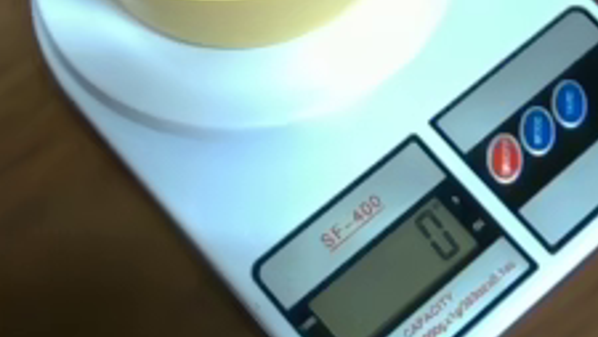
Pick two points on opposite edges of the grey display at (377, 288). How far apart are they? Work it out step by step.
Real size ≈ 5.0 cm
Edge pixels: (331, 329), (455, 221)
Size in the image = √((455 - 331)² + (329 - 221)²) = 164 px
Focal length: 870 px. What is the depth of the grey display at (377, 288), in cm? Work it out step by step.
Depth = focal length × real size / size in the image = 870 × 5.0 / 164 = 26.5 cm
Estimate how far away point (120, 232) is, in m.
0.284
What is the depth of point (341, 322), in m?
0.251
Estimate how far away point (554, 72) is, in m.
0.278
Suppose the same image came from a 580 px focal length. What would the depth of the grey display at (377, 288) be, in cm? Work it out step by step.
Depth = focal length × real size / size in the image = 580 × 5.0 / 164 = 17.7 cm
